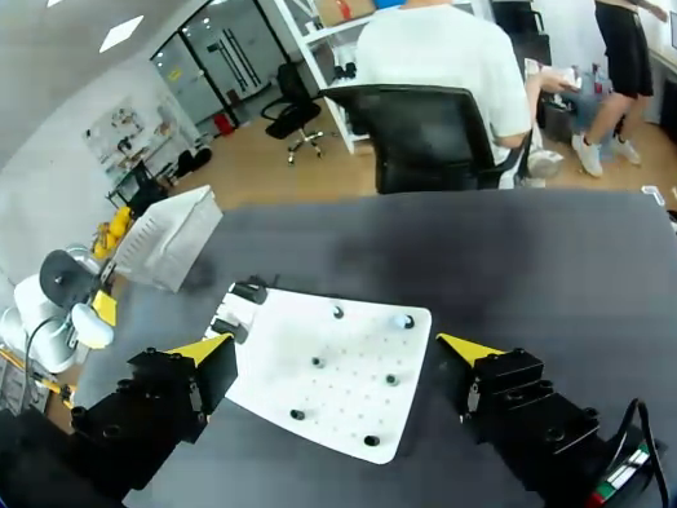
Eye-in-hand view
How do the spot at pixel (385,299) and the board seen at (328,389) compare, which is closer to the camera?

The board seen at (328,389).

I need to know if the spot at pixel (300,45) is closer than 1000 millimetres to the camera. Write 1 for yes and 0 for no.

0

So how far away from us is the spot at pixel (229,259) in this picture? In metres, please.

0.472 metres.

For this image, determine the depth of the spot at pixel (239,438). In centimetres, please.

24.5 centimetres.

